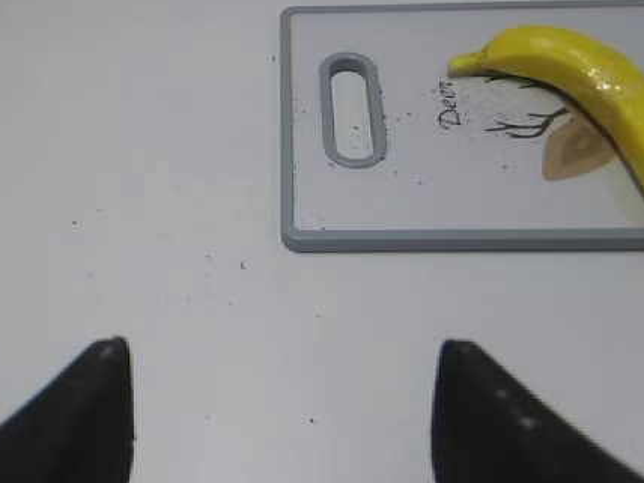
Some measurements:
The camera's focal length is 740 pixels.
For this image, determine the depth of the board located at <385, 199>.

43.5 cm

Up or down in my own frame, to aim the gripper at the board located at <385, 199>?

down

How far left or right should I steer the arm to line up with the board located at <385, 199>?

6.5 cm right

